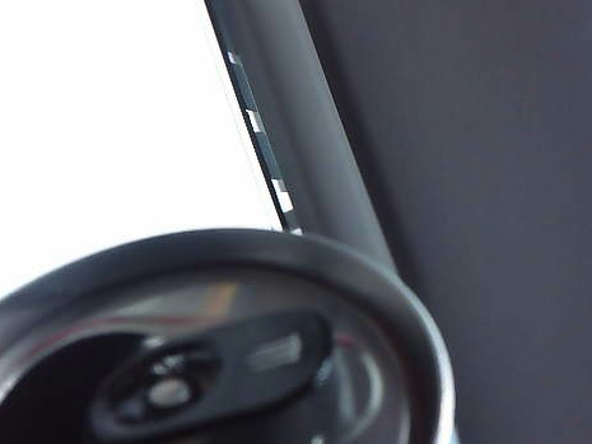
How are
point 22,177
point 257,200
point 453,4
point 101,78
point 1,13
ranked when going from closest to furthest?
point 22,177, point 1,13, point 101,78, point 257,200, point 453,4

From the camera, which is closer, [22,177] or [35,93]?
[22,177]

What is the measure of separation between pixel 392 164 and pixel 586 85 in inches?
6.90

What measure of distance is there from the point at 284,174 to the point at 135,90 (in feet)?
0.57

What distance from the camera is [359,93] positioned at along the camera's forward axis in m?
0.57

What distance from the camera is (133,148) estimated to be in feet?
1.18

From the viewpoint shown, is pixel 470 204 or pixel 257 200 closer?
pixel 257 200

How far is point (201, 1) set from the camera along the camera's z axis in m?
0.51

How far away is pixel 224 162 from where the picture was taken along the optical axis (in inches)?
17.69

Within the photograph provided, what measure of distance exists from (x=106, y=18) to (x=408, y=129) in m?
0.29

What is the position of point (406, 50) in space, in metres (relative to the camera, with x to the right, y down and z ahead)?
(0.104, -0.161, 0.544)

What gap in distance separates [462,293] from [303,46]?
0.28 m

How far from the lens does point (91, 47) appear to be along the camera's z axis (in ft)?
1.18

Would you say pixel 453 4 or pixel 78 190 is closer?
pixel 78 190

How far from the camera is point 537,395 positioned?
1.672 feet

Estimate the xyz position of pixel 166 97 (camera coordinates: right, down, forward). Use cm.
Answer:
(-9.1, -8.8, 41.2)

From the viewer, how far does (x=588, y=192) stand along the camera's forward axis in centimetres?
48.2

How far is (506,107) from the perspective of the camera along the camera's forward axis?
1.664 feet

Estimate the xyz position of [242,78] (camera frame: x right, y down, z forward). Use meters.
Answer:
(-0.048, -0.129, 0.523)

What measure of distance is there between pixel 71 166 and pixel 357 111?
0.32 metres

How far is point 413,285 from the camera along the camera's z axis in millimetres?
555

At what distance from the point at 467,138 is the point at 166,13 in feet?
0.91

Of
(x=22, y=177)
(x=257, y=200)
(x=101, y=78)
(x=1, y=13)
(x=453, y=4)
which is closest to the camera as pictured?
(x=22, y=177)
